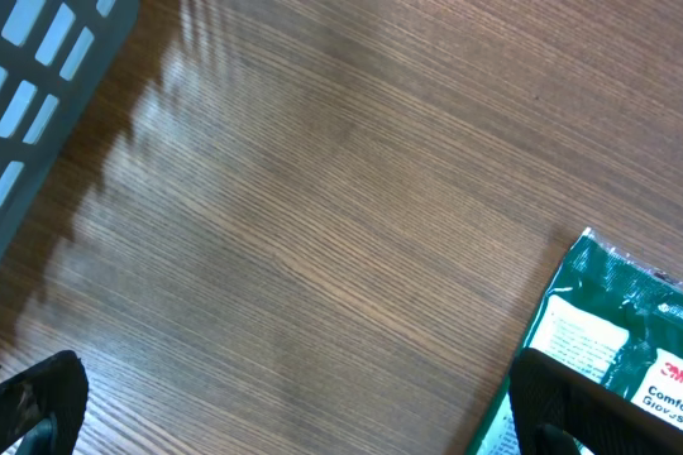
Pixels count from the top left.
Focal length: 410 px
In this picture, the green package is left of the gripper or right? -> right
How far must I push the gripper forward so the fingertips line up with the green package in centimeters? -> 13.0
